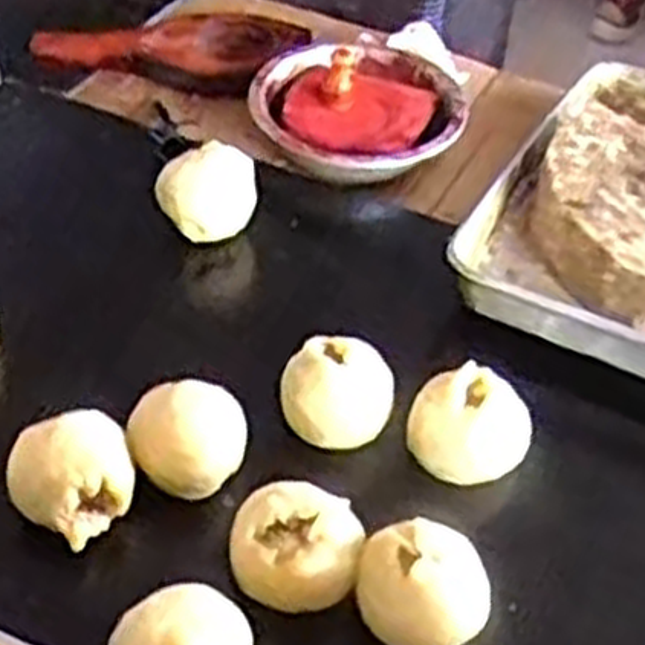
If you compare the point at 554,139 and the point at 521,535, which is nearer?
the point at 521,535

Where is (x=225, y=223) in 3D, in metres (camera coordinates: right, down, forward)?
(-0.078, -0.078, 0.947)

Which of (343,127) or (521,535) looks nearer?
(521,535)

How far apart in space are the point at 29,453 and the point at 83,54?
1.748 ft

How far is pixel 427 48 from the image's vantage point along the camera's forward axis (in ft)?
3.691

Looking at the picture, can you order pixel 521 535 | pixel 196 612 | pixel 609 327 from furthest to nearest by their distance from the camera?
pixel 609 327, pixel 521 535, pixel 196 612

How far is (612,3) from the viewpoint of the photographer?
2.666 m

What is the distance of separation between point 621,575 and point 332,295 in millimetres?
352

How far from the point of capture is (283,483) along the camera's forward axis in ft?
2.336

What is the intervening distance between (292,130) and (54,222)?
0.720 feet

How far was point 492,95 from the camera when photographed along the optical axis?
1138 millimetres

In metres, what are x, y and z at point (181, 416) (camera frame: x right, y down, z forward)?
(-0.092, 0.061, 0.754)

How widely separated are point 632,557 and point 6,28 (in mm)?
1031

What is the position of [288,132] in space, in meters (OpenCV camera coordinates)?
(-0.030, -0.162, 1.017)

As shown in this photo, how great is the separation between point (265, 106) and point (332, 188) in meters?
0.095

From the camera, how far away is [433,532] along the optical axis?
69.0 centimetres

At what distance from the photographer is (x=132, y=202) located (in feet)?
3.215

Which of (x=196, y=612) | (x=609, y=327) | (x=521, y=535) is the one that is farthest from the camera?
(x=609, y=327)

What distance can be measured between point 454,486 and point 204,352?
0.279m

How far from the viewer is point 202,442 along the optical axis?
0.755 meters

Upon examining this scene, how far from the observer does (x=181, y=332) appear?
3.155ft

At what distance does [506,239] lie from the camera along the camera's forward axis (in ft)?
3.178
